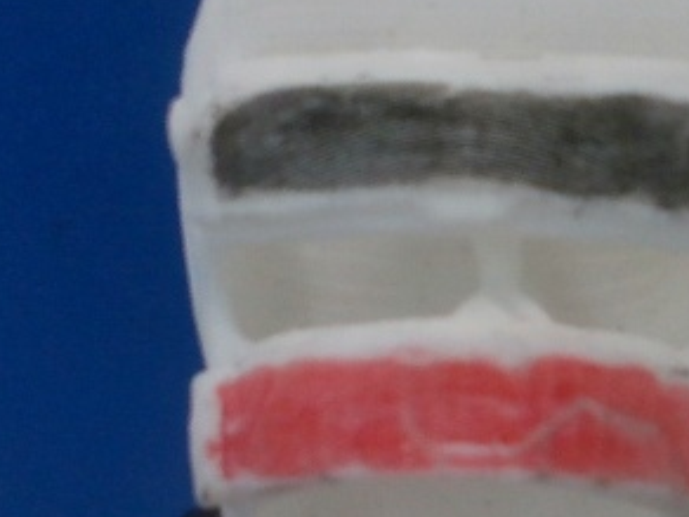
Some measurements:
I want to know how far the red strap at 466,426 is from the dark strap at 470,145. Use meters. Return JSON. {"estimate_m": 0.024}
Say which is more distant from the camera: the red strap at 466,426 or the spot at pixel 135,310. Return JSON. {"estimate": "spot at pixel 135,310"}
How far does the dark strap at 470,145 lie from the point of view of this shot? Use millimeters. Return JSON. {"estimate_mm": 92}
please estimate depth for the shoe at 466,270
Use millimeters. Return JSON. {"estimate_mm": 95}
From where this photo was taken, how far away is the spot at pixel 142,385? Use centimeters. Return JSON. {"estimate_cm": 16.4}
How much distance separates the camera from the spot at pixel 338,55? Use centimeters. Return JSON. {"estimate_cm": 9.5}
